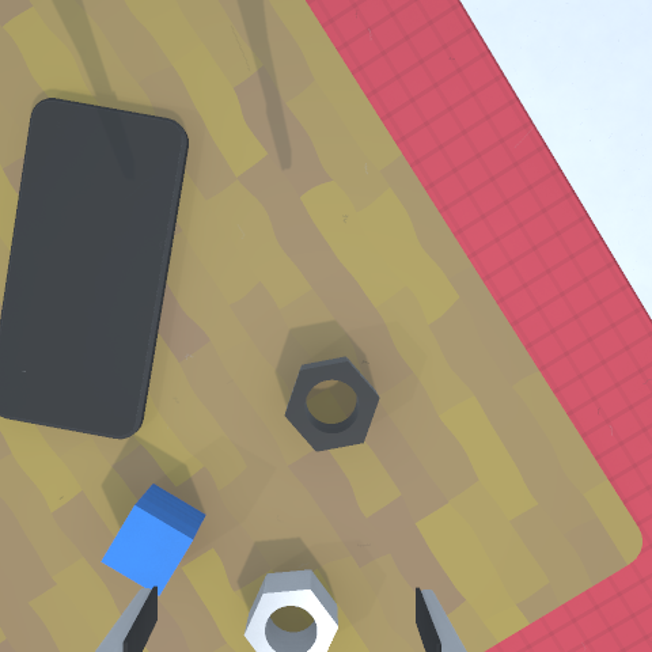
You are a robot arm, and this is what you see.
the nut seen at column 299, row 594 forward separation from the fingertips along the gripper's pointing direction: 132 millimeters
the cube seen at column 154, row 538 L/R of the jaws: left
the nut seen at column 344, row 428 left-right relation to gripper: right
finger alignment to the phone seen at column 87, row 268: left 99 millimeters, then up 90 millimeters
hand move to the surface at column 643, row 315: right 167 millimeters, then up 68 millimeters, then forward 147 millimeters
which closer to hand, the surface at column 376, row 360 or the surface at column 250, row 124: the surface at column 376, row 360
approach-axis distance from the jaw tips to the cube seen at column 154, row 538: 122 millimeters
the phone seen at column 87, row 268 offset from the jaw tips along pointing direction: 143 millimeters
